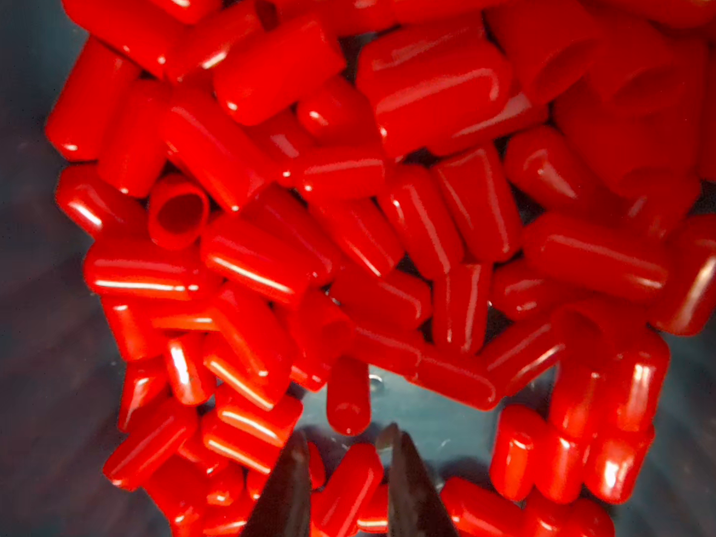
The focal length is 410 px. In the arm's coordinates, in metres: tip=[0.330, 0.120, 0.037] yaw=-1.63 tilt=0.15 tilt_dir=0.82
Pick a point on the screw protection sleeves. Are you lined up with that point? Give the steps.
Screw protection sleeves: pixel (388, 125)
Spot straight below the gripper: (350, 424)
Error right in the image: about 0.006 m
Error up in the image: about 0.071 m
Image right, in the arm's axes = (cos(yaw), sin(yaw)) = (cos(-1.63), sin(-1.63)) = (-0.059, -0.998)
Image up, in the arm's axes = (-sin(yaw), cos(yaw)) = (0.998, -0.059)
Move = error right * image right + error up * image up = 0.006 * (-0.059, -0.998) + 0.071 * (0.998, -0.059) = (0.071, -0.010) m
New position = tip + move = (0.330, 0.120) + (0.071, -0.010) = (0.401, 0.110) m
Length of the move = sqrt(0.071^2 + (-0.010)^2) = 0.072 m
Lined up (within 0.02 m)? 0.072 >= 0.02, so no
